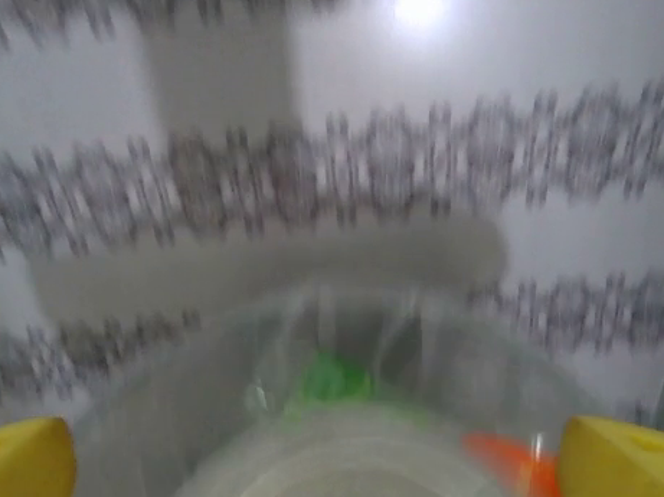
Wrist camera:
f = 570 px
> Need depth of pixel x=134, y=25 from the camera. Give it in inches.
around 11.6 in
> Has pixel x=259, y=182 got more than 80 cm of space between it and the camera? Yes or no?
no
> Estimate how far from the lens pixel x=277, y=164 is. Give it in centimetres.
around 34.3 cm
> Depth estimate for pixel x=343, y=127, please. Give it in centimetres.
around 33.2 cm
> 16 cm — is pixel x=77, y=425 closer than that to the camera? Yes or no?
no
